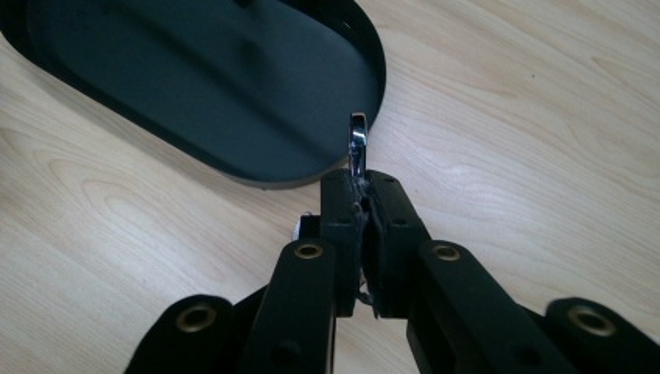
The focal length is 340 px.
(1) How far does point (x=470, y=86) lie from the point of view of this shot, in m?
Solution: roughly 0.261 meters
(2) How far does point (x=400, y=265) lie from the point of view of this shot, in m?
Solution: roughly 0.079 meters
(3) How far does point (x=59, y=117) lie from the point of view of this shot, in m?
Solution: roughly 0.249 meters
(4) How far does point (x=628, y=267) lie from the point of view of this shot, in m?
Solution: roughly 0.237 meters
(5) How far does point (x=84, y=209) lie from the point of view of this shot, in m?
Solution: roughly 0.238 meters
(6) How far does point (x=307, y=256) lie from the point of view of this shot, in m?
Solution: roughly 0.072 meters
